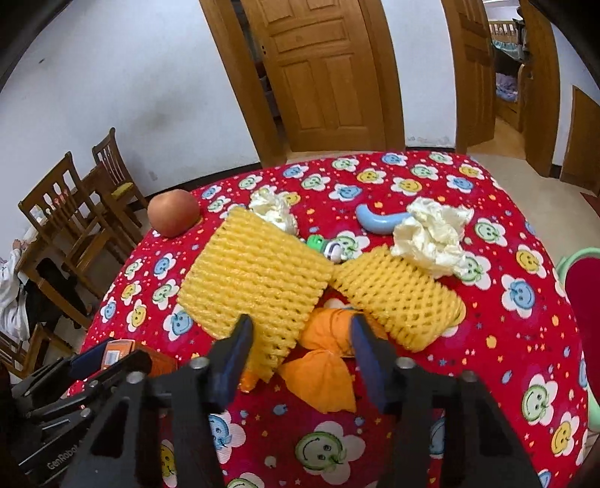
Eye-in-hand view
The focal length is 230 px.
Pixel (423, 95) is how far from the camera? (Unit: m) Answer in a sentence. Pixel (423, 95) is at a depth of 0.909 m.
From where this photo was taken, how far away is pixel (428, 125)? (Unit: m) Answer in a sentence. Along the camera's viewing axis, pixel (428, 125) is 1.044 m out.
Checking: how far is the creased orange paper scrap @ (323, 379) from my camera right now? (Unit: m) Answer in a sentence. The picture puts the creased orange paper scrap @ (323, 379) at a depth of 0.114 m.
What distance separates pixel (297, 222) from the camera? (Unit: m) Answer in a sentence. The z-distance from the camera to pixel (297, 222) is 0.237 m.
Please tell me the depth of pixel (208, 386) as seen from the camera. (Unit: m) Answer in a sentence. Along the camera's viewing axis, pixel (208, 386) is 0.068 m out.
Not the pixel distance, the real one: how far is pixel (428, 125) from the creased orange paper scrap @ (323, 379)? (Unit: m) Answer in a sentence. The direct distance between pixel (428, 125) and the creased orange paper scrap @ (323, 379) works out to 1.488 m.
